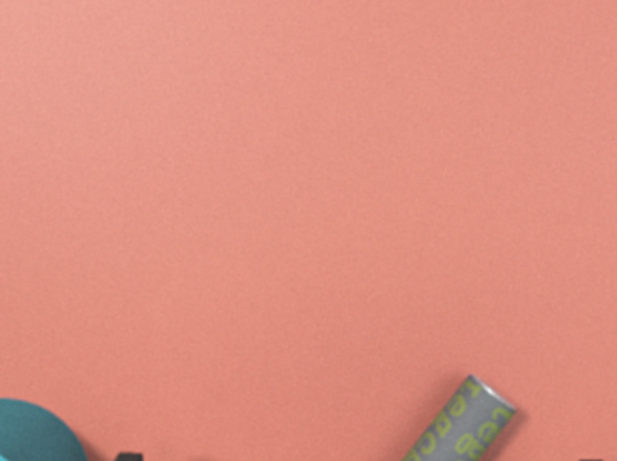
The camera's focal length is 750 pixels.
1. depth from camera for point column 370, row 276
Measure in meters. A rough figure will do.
0.14 meters
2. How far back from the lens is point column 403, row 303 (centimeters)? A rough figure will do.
14 centimeters
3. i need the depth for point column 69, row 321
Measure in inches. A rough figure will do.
5 inches
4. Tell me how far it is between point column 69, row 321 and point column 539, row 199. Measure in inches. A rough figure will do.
3 inches
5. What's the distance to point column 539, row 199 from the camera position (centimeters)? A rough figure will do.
13 centimeters
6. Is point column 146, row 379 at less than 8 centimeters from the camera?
no
